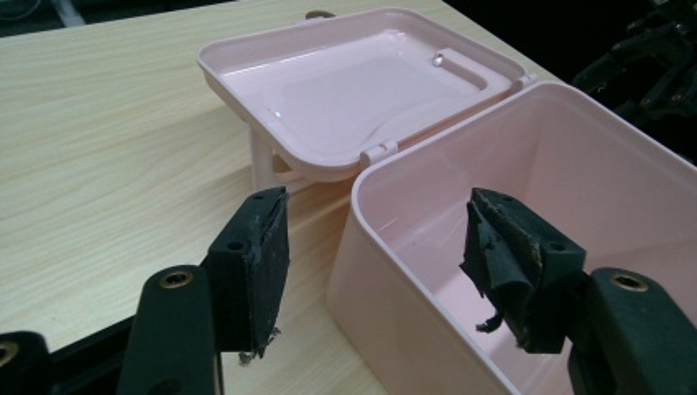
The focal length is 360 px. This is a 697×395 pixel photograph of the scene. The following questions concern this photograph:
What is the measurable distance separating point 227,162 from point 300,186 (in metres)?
0.071

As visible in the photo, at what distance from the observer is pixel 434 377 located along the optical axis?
0.167 metres

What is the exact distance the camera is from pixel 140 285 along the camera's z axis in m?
0.247

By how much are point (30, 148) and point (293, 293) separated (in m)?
0.253

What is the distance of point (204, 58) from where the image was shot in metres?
0.252

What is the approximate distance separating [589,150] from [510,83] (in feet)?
0.257

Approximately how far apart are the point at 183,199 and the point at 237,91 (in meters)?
0.103

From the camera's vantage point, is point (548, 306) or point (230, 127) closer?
point (548, 306)

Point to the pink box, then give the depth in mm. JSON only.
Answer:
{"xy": [525, 165], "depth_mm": 306}

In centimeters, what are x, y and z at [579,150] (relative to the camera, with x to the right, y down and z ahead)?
(17.9, -3.6, 27.4)

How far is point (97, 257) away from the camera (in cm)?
25.2

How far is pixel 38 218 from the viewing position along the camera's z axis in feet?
0.859

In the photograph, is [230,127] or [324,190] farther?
[230,127]

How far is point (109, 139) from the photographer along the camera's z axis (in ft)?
1.039

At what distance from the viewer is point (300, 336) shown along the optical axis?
24.6cm

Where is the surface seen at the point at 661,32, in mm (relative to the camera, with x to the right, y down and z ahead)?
(271, -143, 307)

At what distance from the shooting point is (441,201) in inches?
12.09
